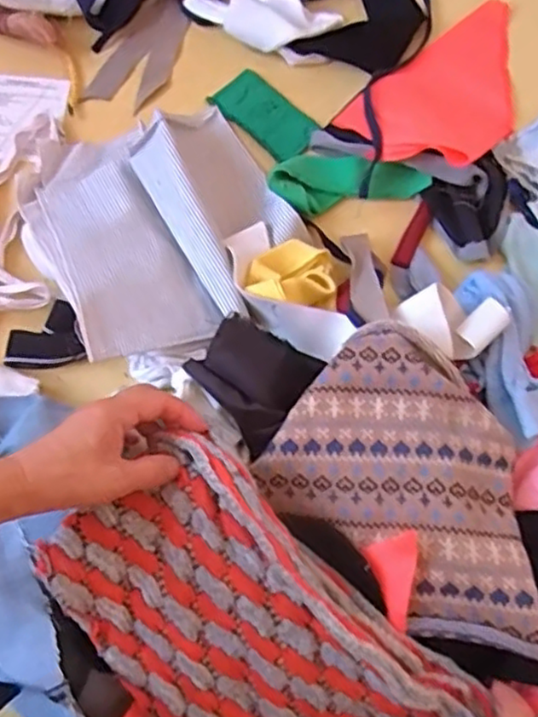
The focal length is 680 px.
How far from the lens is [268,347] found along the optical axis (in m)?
0.517

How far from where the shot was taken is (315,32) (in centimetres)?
64.2

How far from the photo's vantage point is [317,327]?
54.9 centimetres

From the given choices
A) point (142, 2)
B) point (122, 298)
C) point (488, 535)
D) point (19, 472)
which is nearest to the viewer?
point (19, 472)

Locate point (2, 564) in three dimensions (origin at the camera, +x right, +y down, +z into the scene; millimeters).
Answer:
(-187, 145, 475)

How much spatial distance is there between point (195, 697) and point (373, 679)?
118 millimetres

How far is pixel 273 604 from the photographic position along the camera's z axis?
1.472ft

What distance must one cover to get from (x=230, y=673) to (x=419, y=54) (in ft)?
1.835

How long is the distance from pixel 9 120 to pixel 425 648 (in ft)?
1.924

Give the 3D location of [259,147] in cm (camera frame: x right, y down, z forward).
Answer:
(-0.9, -19.9, 64.7)

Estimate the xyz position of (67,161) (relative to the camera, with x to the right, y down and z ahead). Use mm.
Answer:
(-184, -181, 621)

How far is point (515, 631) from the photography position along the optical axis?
18.34 inches

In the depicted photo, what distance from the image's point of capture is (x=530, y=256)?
0.598 m

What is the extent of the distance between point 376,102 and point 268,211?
0.449ft

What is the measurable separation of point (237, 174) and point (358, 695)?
0.452 m

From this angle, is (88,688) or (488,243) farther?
(488,243)

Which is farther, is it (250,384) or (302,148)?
(302,148)

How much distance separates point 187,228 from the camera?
0.563 meters

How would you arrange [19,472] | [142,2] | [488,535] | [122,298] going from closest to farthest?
1. [19,472]
2. [488,535]
3. [122,298]
4. [142,2]

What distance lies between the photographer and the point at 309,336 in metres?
0.557

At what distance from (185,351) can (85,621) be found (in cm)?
21.5

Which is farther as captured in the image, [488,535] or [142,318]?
[142,318]

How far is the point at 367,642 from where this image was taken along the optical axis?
42.9 cm
